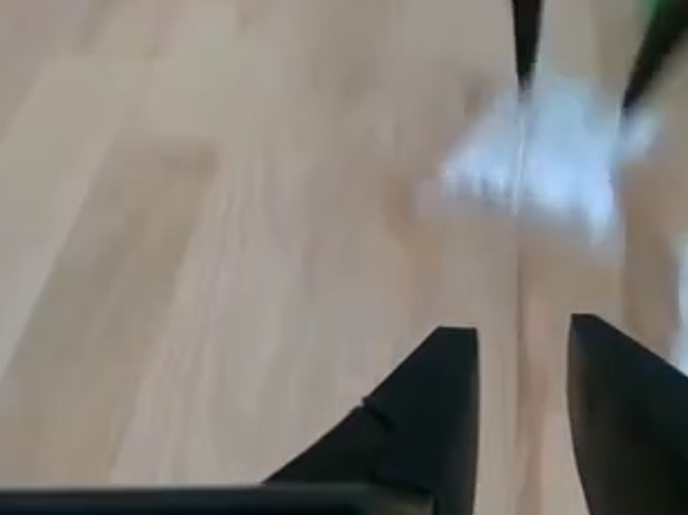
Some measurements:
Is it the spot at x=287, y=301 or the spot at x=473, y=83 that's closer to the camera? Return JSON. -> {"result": "spot at x=287, y=301"}
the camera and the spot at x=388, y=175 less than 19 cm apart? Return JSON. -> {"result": false}
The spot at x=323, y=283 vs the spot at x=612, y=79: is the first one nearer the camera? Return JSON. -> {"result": true}
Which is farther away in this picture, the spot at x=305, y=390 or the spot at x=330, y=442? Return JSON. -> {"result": "spot at x=305, y=390"}
